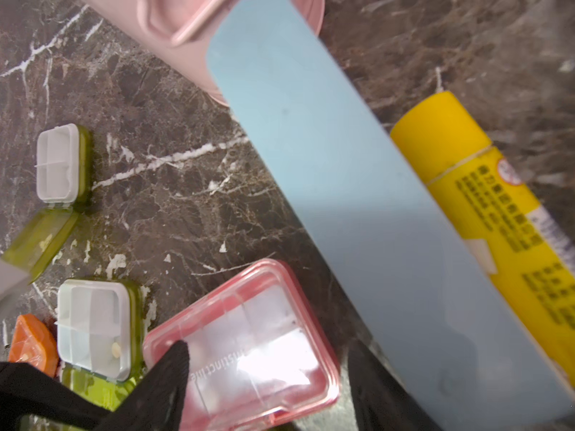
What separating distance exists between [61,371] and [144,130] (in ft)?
0.77

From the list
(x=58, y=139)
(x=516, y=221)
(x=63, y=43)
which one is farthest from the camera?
(x=63, y=43)

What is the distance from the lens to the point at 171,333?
0.14 metres

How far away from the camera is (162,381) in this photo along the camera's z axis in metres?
0.07

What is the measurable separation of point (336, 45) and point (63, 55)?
0.973ft

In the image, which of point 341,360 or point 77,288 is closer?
point 341,360

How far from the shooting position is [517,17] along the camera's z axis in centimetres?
10.7

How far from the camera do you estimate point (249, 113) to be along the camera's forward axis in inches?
3.08

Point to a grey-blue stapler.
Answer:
(371,223)

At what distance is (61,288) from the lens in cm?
19.2

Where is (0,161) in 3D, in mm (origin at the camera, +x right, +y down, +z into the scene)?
(-385, -67, 288)

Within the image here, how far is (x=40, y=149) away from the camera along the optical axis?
0.701ft

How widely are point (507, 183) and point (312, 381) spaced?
0.10 m

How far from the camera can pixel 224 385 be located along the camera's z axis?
13.1 centimetres

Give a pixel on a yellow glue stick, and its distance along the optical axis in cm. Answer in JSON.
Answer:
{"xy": [502, 230], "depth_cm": 8.2}

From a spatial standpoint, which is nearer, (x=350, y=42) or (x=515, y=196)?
(x=515, y=196)

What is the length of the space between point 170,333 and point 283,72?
150 mm

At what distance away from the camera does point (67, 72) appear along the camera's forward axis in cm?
23.3

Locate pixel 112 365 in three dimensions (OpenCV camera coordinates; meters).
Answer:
(-0.131, 0.104, 0.168)
